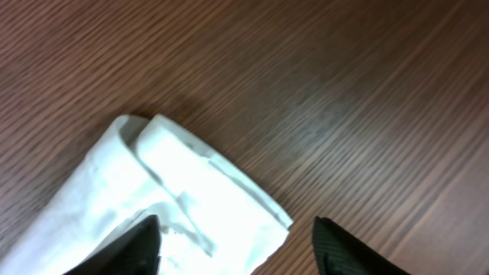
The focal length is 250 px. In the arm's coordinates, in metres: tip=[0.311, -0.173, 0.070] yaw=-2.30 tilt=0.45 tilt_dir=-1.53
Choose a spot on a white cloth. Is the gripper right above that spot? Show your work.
White cloth: pixel (150, 171)
Spot straight below the gripper: (205, 174)
Error right in the picture: about -0.034 m
Error up in the picture: about 0.007 m
Picture right, in the arm's axes = (cos(yaw), sin(yaw)) = (cos(-2.30), sin(-2.30)) = (-0.666, -0.746)
Picture up, in the arm's axes = (-sin(yaw), cos(yaw)) = (0.746, -0.666)
Move = error right * picture right + error up * picture up = -0.034 * (-0.666, -0.746) + 0.007 * (0.746, -0.666) = (0.028, 0.021) m
Target = tip + move = (0.311, -0.173) + (0.028, 0.021) = (0.339, -0.152) m
Distance to move = sqrt(0.028^2 + 0.021^2) = 0.035 m
Lined up (within 0.02 m)? 0.035 >= 0.02, so no
